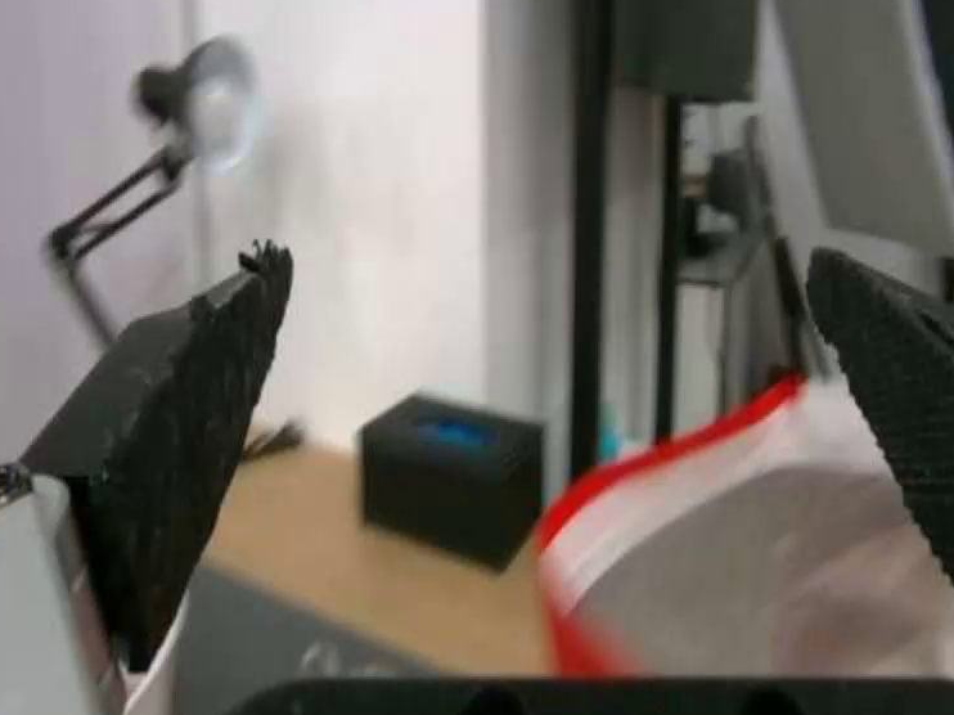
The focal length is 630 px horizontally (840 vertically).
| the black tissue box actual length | 221 mm |
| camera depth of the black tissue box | 695 mm |
